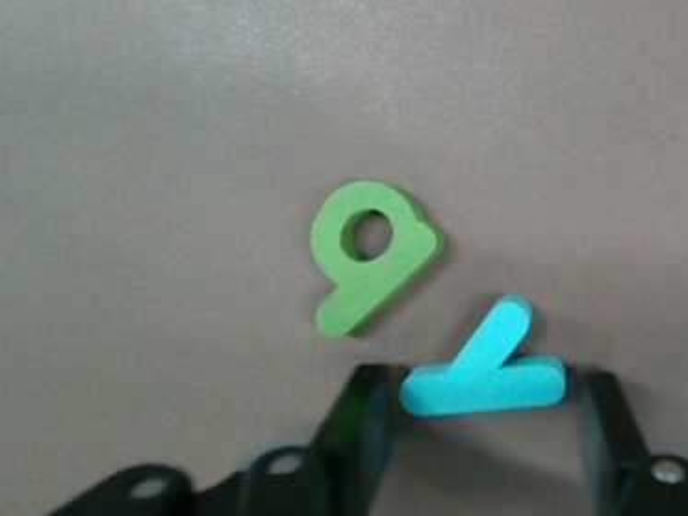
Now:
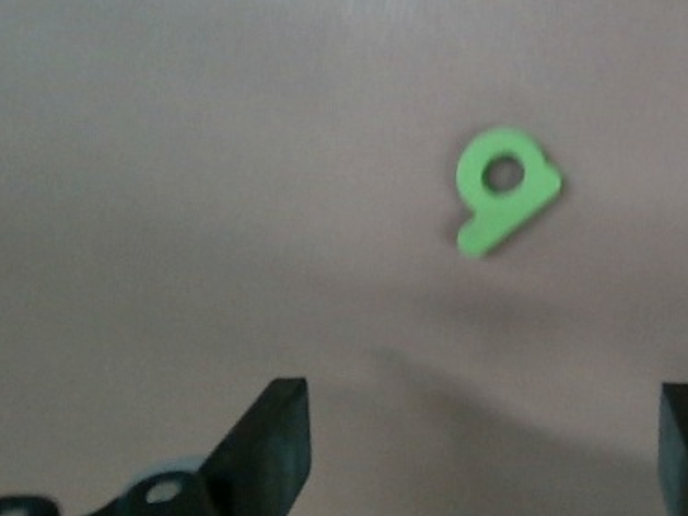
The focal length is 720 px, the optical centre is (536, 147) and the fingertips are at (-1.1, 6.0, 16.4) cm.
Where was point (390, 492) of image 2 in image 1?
out of view
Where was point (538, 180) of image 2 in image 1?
[411, 241]
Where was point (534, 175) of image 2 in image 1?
[406, 235]
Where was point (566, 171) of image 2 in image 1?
[447, 228]
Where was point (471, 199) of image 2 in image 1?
[330, 267]
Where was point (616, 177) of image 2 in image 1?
[509, 231]
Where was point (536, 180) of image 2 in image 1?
[409, 241]
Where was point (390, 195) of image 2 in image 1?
[235, 268]
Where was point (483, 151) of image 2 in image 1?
[341, 209]
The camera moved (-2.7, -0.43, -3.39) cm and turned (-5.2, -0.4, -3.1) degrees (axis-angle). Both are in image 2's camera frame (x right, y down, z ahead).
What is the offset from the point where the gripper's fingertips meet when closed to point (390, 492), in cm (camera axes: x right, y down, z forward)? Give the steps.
Match in image 1: out of view, so can't triangulate
Estimated depth: about 20.2 cm
Right of the camera = (x - centre x) * depth / focal length = (390 - 536) * 20.2 / 720 = -4.1 cm
Down from the camera = (y - centre y) * depth / focal length = (492 - 147) * 20.2 / 720 = 9.7 cm
From the fingertips = (right, down, depth) - fingertips = (-4.1, 9.7, 20.2) - (-1.1, 6.0, 16.4) = (-3.0, 3.7, 3.8) cm
Is that point where the fingertips would close? no
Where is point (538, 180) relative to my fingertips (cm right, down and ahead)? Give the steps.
Match in image 1: (411, 241)
Lens distortion: small
Corrected for the turn = (411, 241) rotated by (5.2, 0.4, 3.1) degrees = (414, 168)
Shift in x = 414 - 538 = -124 px
Pixels from centre = 414 - 536 = -122 px
Depth = (focal length * move right - pixels from centre * move ahead) / shift = (720 * (-2.7) - (-122) * (-3.39)) / (-124) = (-1944 - 413.58) / (-124) = -2357.58 / (-124) = 19.0 cm
Right of the camera = (x - centre x) * depth / focal length = (538 - 536) * 19.0 / 720 = 0.1 cm
Down from the camera = (y - centre y) * depth / focal length = (180 - 147) * 19.0 / 720 = 0.9 cm
From the fingertips = (right, down, depth) - fingertips = (0.1, 0.9, 19.0) - (-1.1, 6.0, 16.4) = (1.2, -5.1, 2.6) cm
Is that point where the fingertips would close? no
